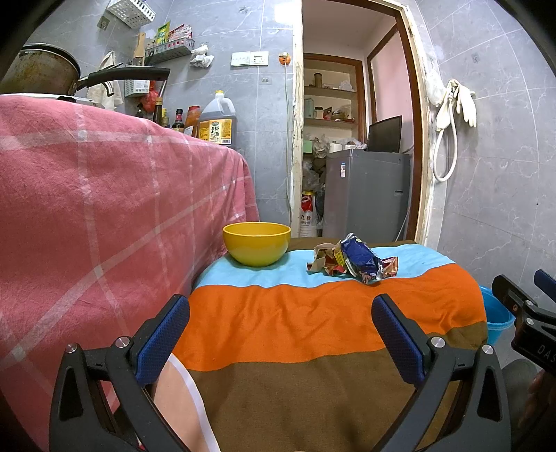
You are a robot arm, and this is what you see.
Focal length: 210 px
Question: Between the crumpled wrappers at (353, 259) and the yellow bowl at (256, 242), what's the distance?
Answer: about 6.7 in

Question: How far from point (409, 222) is the striped cloth at (295, 323)?
Answer: about 43.9 in

Question: Roughly how far is the pink checked cloth at (104, 195) from point (106, 195) in the actual scene?
Answer: about 0.1 in

Question: camera distance: the striped cloth at (295, 323) less than the crumpled wrappers at (353, 259)? Reply YES or NO.
Answer: YES

Question: Estimate how far from the lens the yellow bowl at (256, 242) is.
Answer: about 14.4 in

Question: Depth reading at the pink checked cloth at (104, 195)?
Answer: about 5.0 in

Question: For this photo, is point (367, 341) or point (106, 195) closer to the camera?
Answer: point (106, 195)

